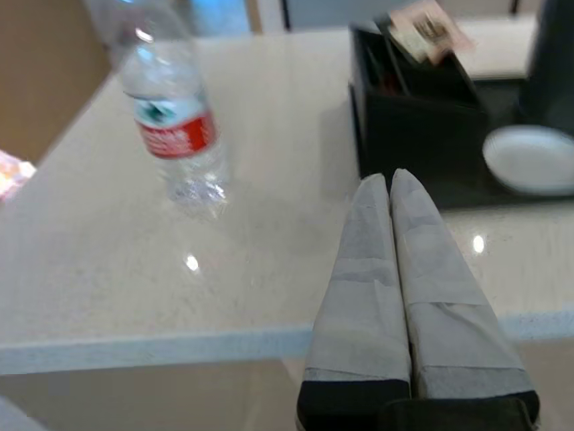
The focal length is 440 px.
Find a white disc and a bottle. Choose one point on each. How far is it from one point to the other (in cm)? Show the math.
White disc: at (539, 162), depth ~ 44.7 cm
Bottle: at (152, 53), depth ~ 32.4 cm
Offset in the image plane ~ 34.8 cm
Depth offset = 44.7 - 32.4 = 12.3 cm
Distance = sqrt(offset in the image plane**2 + depth offset**2) = sqrt(34.8**2 + 12.3**2) = 36.9 cm
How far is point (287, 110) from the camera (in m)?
0.561
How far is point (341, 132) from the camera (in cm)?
51.4
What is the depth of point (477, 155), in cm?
44.0
